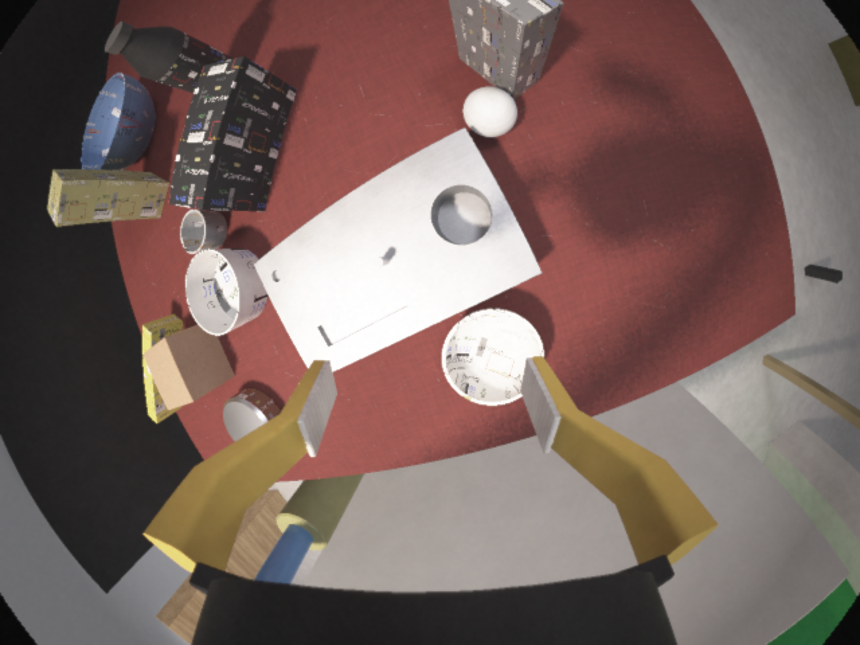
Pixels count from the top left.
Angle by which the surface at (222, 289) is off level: 2°
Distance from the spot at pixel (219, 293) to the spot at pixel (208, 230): 78 mm
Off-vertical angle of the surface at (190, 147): 90°
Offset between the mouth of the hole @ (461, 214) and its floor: 38 mm
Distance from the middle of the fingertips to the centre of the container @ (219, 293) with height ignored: 242 mm
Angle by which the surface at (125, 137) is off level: 82°
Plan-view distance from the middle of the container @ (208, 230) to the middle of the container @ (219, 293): 76 mm
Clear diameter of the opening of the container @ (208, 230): 44 mm
